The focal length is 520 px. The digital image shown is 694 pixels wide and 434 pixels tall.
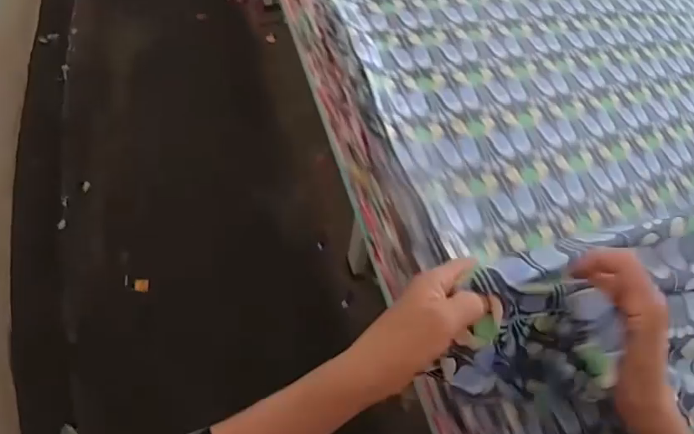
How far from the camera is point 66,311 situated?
4.210 ft

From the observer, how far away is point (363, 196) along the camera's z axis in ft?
2.11

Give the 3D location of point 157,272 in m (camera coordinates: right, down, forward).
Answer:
(-0.548, 0.172, 1.428)

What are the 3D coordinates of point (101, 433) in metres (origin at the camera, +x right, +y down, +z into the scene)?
(-0.663, 0.615, 1.215)

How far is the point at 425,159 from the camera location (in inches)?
22.00

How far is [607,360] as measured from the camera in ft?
0.96

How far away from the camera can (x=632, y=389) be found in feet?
0.98

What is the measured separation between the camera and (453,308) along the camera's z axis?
0.34 metres

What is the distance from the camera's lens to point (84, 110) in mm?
1625

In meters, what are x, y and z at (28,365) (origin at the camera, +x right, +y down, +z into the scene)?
(-0.815, 0.409, 1.112)

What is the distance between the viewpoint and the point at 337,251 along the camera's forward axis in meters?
1.48

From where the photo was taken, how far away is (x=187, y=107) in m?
1.72
